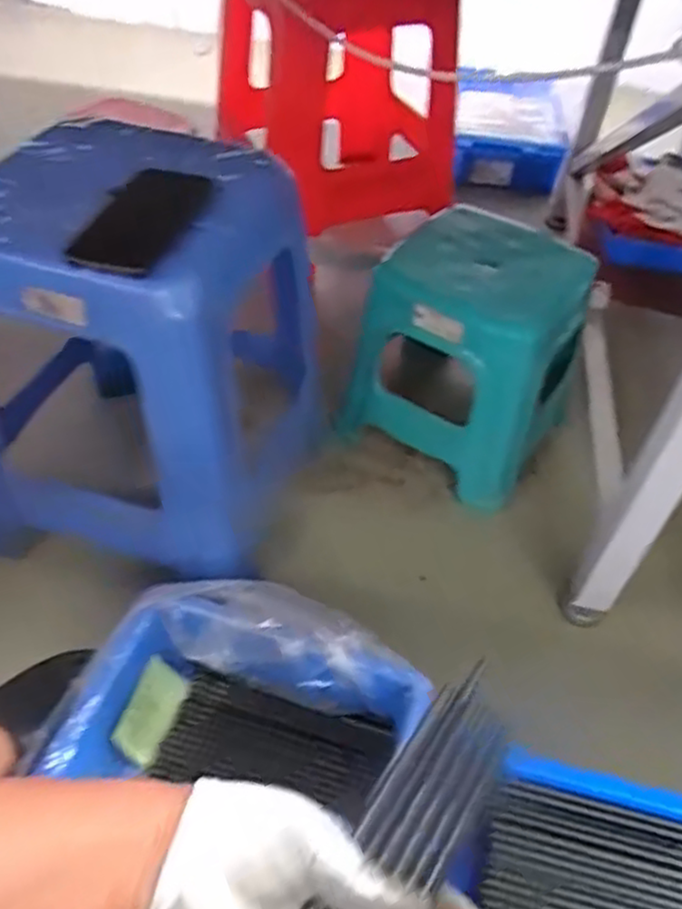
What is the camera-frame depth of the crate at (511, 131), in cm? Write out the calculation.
Opposite edges: (454, 139), (569, 140)
Physical size across the view ≈ 25.5 cm
Size in the image = √((569 - 454)² + (140 - 139)²) = 115 px
Focal length ≈ 730 px
Distance from the camera = focal length × physical size / size in the image = 730 × 25.5 / 115 = 161.9 cm
